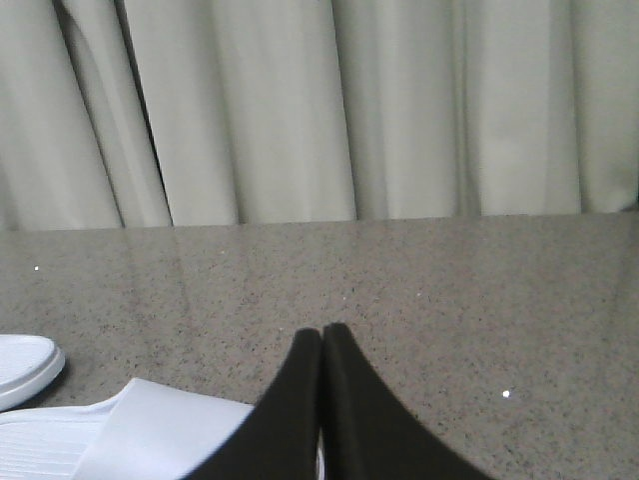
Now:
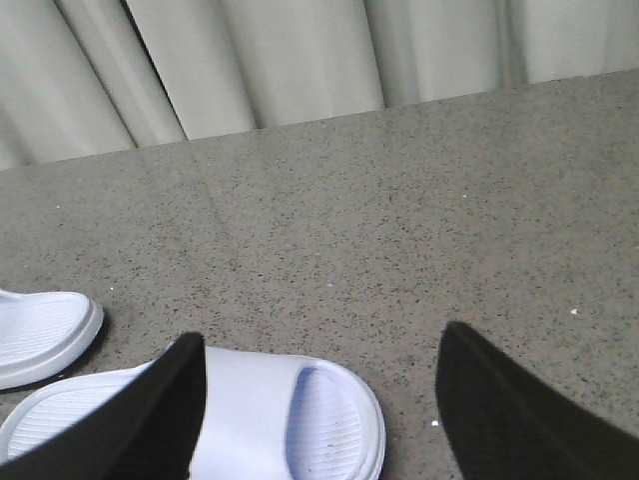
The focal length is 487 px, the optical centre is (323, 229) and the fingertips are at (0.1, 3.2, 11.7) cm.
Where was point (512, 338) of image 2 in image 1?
[449, 412]
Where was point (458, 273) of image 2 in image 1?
[407, 355]
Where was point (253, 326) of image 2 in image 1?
[209, 384]
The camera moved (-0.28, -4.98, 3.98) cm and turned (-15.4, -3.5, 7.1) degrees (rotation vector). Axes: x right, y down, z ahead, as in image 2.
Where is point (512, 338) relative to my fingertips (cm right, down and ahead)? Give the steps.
Match in image 1: (449, 412)
Lens distortion: small
Corrected for the turn = (449, 412) rotated by (15.4, 3.5, -7.1) degrees = (486, 258)
Shift in y = 258 − 338 = -80 px
Pixels from centre = 258 − 229 = 29 px
Depth = (focal length × move down − pixels from centre × move ahead) ÷ shift = (487 × (-4.98) − 29 × 3.98) ÷ (-80) = (-2425.26 − 115.42) ÷ (-80) = -2540.68 ÷ (-80) = 31.8 cm
Right of the camera ≈ 12.2 cm
Down from the camera ≈ 7.0 cm
Offset = (right, down, depth) − fingertips = (12.2, 7.0, 31.8) − (0.1, 3.2, 11.7) = (12.1, 3.8, 20.1) cm
Is that point where the fingertips would close? no
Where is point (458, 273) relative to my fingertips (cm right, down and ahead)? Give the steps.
Match in image 1: (407, 355)
Lens distortion: small
Corrected for the turn = (407, 355) rotated by (15.4, 3.5, -7.1) degrees = (442, 210)
Shift in y = 210 − 273 = -63 px
Pixels from centre = 210 − 229 = -19 px
Depth = (focal length × move down − pixels from centre × move ahead) ÷ shift = (487 × (-4.98) − (-19) × 3.98) ÷ (-63) = (-2425.26 − (-75.62)) ÷ (-63) = -2349.64 ÷ (-63) = 37.3 cm
Right of the camera = (x − centre x) × depth ÷ focal length = (458 − 323) × 37.3 ÷ 487 = 10.3 cm
Down from the camera = (y − centre y) × depth ÷ focal length = (273 − 229) × 37.3 ÷ 487 = 3.4 cm
Offset = (right, down, depth) − fingertips = (10.3, 3.4, 37.3) − (0.1, 3.2, 11.7) = (10.2, 0.2, 25.6) cm
Is that point where the fingertips would close? no
